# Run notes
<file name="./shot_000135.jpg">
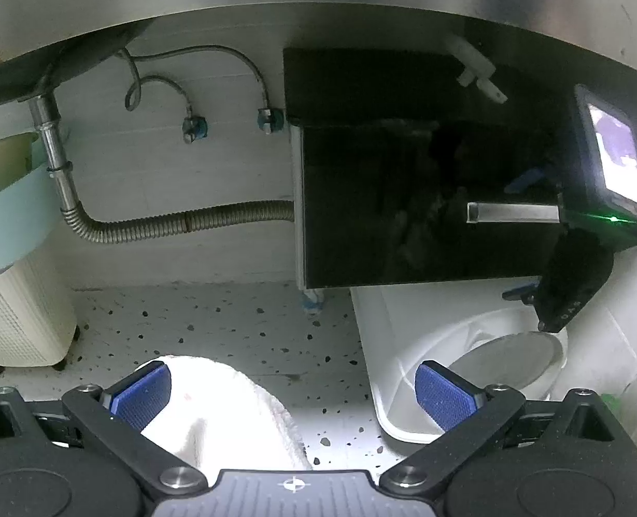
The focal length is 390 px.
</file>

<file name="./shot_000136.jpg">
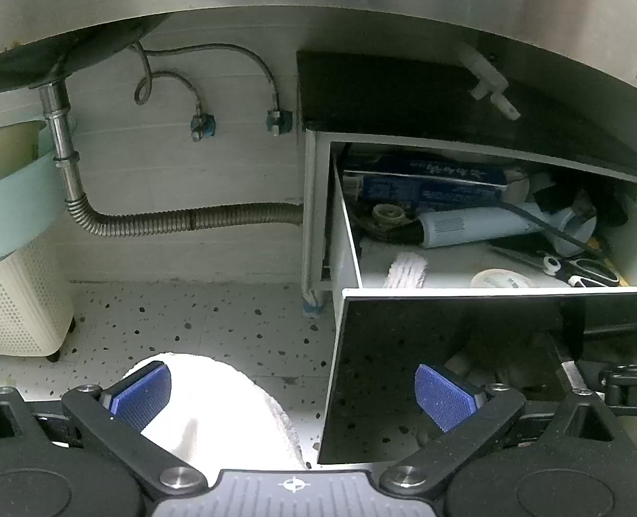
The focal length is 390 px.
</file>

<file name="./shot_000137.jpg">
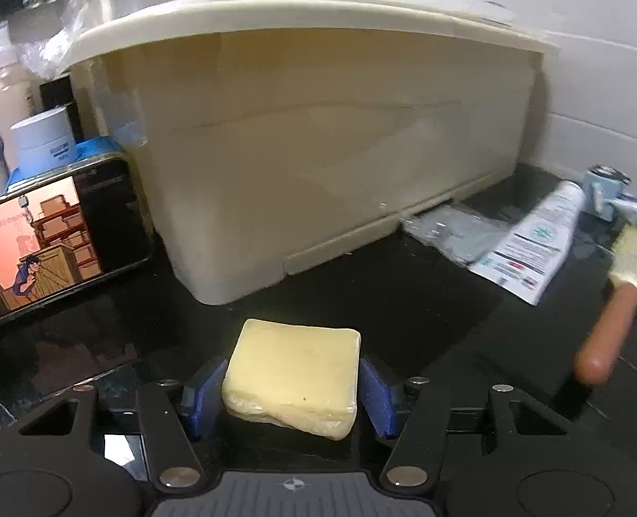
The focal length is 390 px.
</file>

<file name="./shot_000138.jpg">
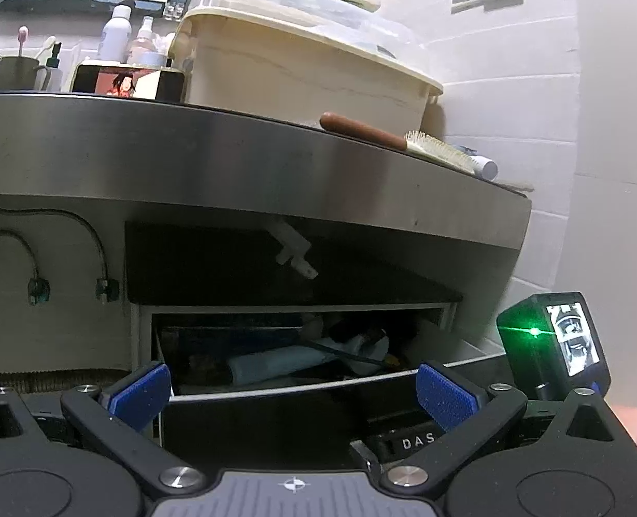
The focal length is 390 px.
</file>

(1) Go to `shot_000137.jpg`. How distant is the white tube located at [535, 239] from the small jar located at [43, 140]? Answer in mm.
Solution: 356 mm
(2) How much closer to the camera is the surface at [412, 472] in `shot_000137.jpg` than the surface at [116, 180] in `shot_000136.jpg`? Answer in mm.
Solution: 707 mm
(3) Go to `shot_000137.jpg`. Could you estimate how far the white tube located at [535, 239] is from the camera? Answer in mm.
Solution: 251 mm
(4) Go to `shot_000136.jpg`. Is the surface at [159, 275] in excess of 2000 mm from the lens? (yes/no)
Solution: no
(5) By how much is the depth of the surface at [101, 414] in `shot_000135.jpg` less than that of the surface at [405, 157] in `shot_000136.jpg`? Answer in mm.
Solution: 329 mm
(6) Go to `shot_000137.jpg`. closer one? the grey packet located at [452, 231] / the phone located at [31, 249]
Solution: the phone
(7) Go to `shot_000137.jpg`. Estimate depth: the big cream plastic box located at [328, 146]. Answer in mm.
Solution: 205 mm
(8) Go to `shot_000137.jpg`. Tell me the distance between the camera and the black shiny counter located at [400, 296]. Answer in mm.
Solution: 215 mm
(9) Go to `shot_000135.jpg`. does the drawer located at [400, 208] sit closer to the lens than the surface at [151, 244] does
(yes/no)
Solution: yes
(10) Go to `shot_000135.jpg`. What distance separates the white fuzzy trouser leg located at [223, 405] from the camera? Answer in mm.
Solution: 186 mm
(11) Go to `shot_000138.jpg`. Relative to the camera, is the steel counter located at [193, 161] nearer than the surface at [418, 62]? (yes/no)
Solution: yes
